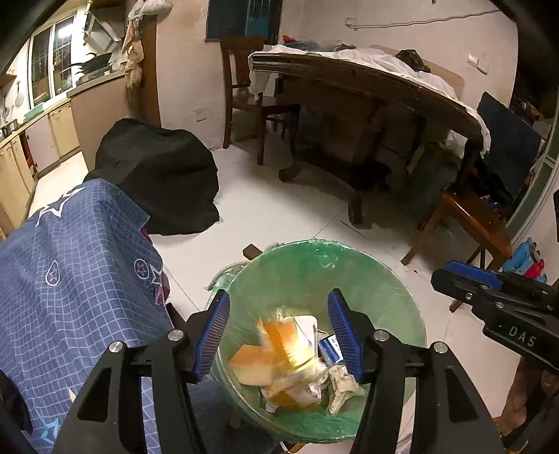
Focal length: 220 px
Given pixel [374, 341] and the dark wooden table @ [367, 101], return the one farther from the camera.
the dark wooden table @ [367, 101]
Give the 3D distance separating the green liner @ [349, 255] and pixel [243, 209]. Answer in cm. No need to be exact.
87 cm
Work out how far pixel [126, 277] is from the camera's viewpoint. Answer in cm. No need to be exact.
22 cm
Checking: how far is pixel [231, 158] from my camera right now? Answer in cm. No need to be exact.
148 cm
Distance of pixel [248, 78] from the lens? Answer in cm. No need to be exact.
131 cm
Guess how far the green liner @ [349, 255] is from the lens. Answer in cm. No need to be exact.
29 cm
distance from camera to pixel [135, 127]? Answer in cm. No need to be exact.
98 cm
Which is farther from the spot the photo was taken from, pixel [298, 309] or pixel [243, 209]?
pixel [243, 209]
